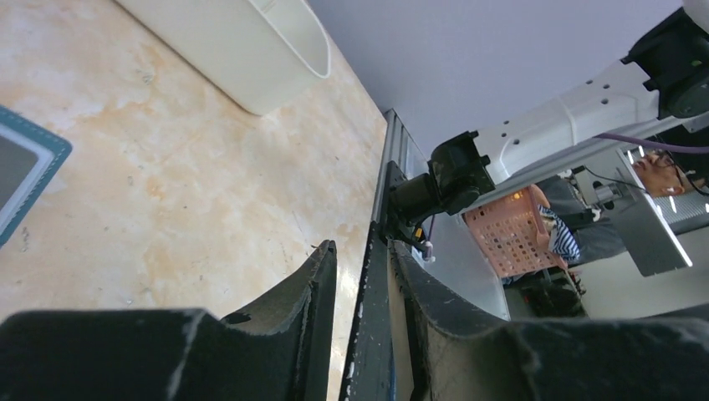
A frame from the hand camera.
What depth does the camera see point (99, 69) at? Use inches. 8.9in from the camera.
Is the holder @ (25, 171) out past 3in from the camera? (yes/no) Yes
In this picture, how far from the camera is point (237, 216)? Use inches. Its depth is about 10.9in.
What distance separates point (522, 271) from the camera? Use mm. Roughly 991mm.
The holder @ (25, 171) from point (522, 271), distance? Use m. My estimate is 1.044m.
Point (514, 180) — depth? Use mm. About 868mm from the camera.
